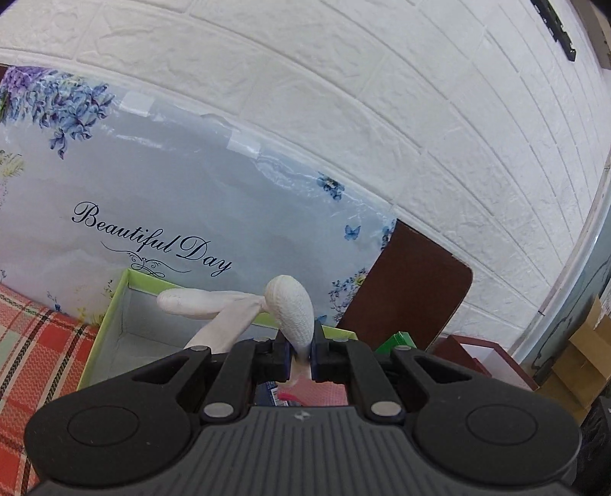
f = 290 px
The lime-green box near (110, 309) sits 8 inches from the camera.
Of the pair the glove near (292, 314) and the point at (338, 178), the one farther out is the point at (338, 178).
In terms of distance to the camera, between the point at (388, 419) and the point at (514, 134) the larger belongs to the point at (514, 134).
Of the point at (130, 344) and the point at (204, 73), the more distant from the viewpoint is the point at (130, 344).
